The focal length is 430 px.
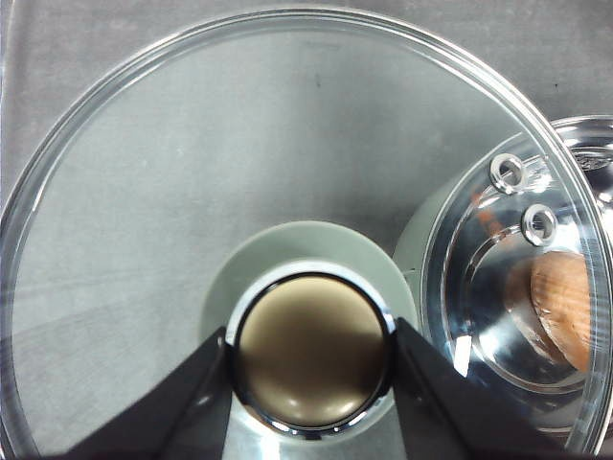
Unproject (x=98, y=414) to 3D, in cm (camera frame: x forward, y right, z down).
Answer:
(39.3, -19.9, 16.7)

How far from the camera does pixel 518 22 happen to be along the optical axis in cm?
45.3

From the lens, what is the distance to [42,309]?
0.414 meters

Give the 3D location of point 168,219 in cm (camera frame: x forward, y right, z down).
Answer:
(42.9, -14.8, -0.9)

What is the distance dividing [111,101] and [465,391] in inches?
6.06

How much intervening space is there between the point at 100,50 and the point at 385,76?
1.000 ft

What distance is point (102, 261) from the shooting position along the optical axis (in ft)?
1.386

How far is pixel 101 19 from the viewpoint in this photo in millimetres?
475

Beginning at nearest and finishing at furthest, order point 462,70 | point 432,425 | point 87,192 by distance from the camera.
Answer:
point 432,425 → point 462,70 → point 87,192

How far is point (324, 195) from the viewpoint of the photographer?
426mm

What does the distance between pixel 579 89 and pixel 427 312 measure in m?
0.318

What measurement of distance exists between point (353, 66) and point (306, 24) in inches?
11.65

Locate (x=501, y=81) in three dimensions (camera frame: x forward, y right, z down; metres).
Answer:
(0.171, 0.071, -0.058)

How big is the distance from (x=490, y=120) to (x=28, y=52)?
1.620 feet

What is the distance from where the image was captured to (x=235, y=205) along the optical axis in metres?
0.428

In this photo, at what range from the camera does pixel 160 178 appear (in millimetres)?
437

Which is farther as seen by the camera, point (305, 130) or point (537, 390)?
point (305, 130)

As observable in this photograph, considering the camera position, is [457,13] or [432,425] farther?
[457,13]

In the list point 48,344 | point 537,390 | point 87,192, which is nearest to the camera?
point 537,390

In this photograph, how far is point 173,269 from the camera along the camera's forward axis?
0.419 metres

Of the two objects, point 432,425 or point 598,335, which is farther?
point 598,335

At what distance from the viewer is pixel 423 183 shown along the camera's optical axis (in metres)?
0.425

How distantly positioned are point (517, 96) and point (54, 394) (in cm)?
44.0
